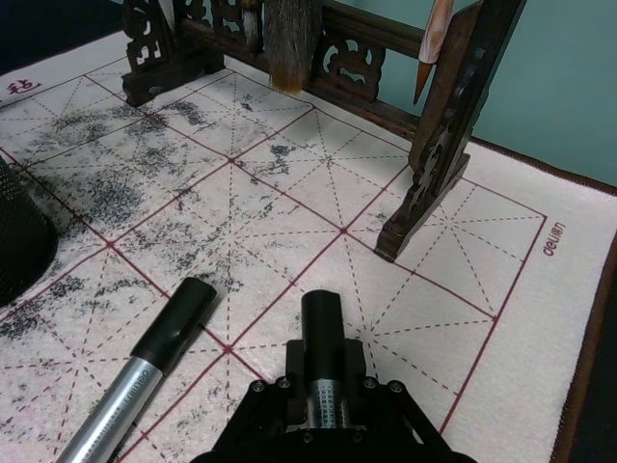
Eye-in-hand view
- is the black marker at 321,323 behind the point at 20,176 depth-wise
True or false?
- False
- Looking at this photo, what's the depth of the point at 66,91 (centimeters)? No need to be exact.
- 33 cm from the camera.
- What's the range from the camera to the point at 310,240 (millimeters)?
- 229 mm or so.
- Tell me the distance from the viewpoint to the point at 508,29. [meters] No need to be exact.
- Somewhere near 0.16 m.
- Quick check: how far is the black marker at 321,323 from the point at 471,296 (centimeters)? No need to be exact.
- Roughly 9 cm.
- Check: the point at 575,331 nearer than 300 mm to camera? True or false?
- True
